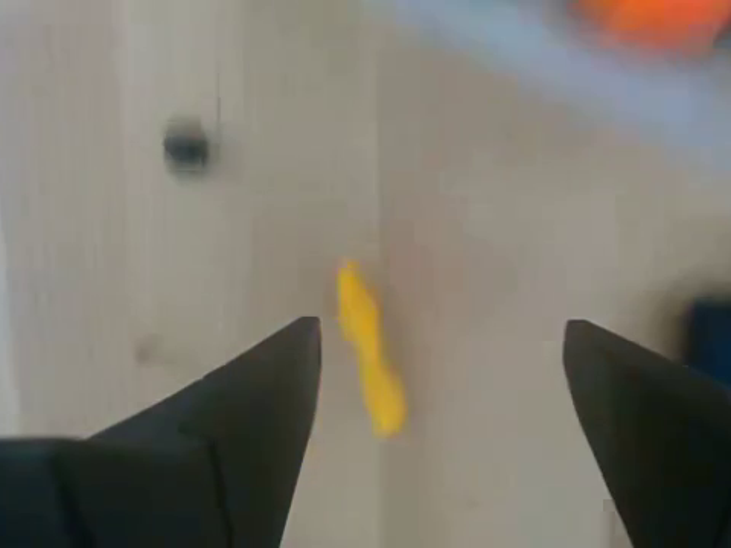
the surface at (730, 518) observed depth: 59 millimeters
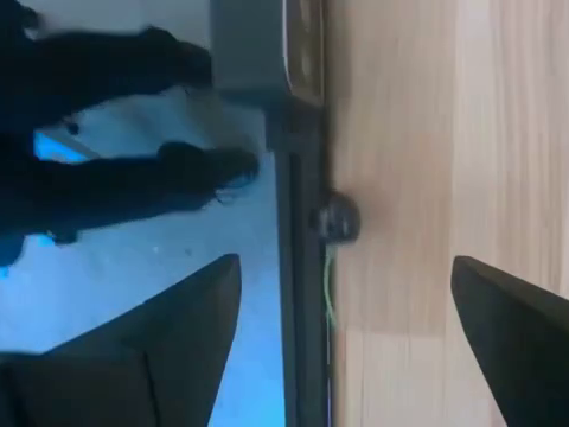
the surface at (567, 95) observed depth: 149 millimeters
